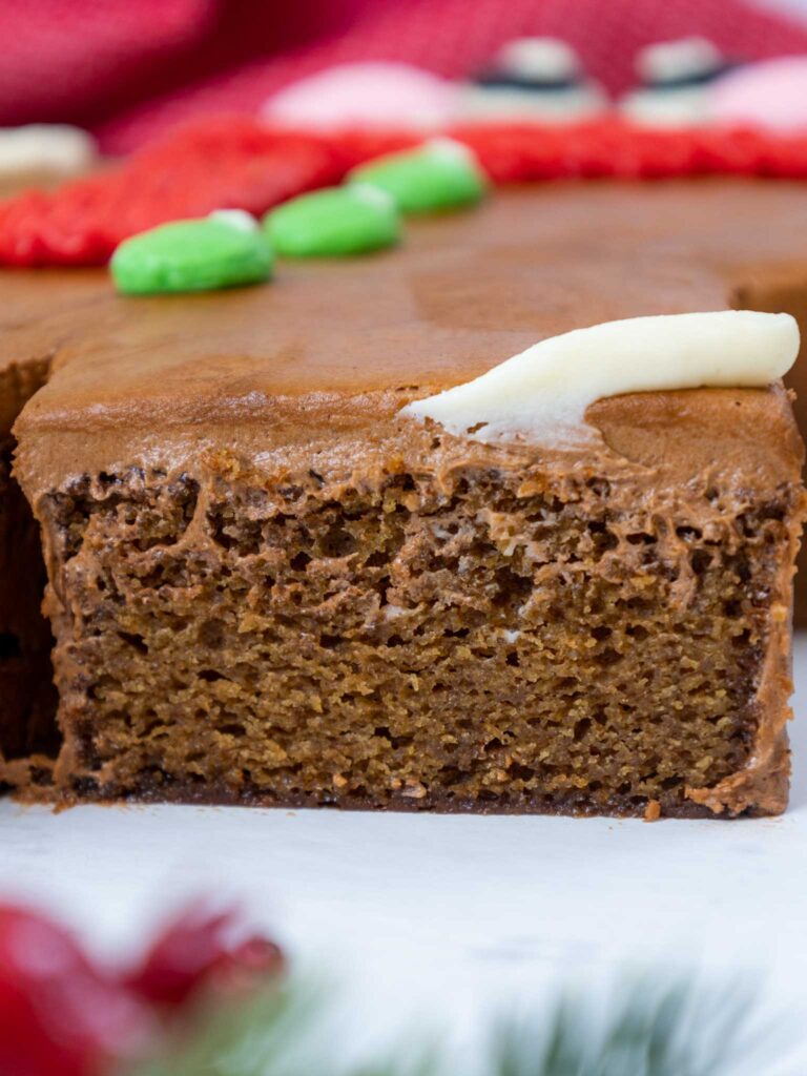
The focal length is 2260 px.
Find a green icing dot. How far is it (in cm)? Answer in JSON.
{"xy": [193, 255], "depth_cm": 28.0}
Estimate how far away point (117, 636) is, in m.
0.250
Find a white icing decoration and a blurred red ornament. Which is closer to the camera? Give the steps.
White icing decoration: at (678, 59), depth ≈ 40.9 cm
Blurred red ornament: at (203, 957), depth ≈ 17.7 cm
Comparison: 17.7 < 40.9
Answer: blurred red ornament
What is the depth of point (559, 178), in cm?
36.2
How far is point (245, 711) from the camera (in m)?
0.253
